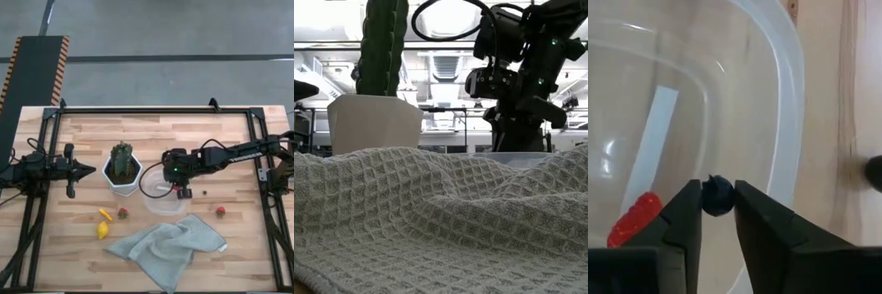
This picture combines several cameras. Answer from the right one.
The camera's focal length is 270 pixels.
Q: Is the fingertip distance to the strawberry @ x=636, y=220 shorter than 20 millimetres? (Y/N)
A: N
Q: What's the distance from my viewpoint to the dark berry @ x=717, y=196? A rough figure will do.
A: It's 102 millimetres away.
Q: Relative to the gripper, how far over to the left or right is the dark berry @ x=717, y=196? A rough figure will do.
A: Something like 3 millimetres to the left.
